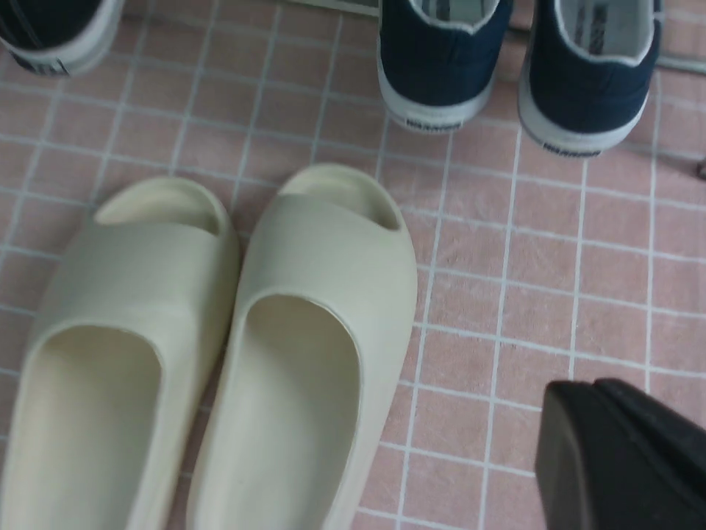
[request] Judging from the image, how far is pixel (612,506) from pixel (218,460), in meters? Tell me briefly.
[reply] Roughly 0.336m in a straight line.
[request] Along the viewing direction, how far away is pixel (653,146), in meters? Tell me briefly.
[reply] Pixel (653,146) sits about 0.486m away.
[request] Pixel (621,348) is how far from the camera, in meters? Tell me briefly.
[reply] Somewhere near 0.445m.
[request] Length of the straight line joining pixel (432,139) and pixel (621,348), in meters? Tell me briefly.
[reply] Looks like 0.189m.
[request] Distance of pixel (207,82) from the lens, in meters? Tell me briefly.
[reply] I'd say 0.486m.
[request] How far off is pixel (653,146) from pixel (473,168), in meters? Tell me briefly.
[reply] roughly 0.127m
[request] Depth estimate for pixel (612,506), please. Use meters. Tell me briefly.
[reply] The camera is 0.080m from pixel (612,506).
